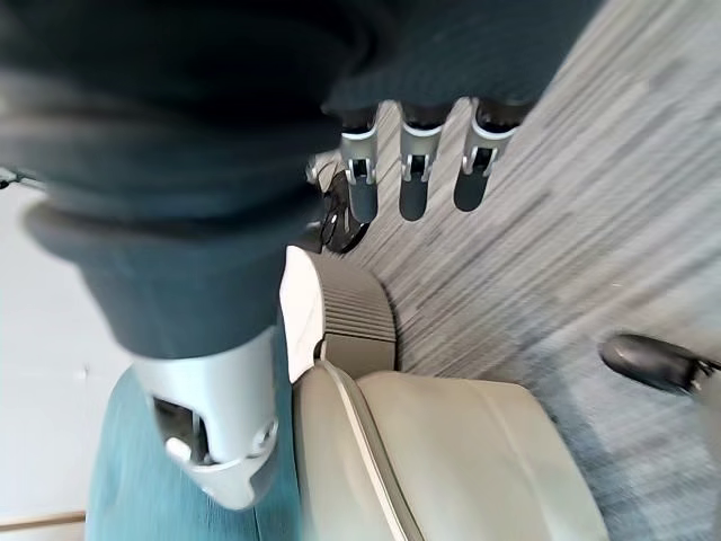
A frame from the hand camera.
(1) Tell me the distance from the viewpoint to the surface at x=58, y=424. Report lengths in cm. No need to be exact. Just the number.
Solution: 89
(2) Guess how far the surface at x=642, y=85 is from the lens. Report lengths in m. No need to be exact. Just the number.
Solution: 0.57
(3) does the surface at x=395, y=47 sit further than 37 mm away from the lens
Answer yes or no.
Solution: Yes
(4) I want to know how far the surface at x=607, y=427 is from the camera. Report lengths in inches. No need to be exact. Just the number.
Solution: 21
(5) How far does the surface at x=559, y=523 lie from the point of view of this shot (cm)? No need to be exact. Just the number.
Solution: 41
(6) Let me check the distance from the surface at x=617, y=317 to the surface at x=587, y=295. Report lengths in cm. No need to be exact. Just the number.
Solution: 5
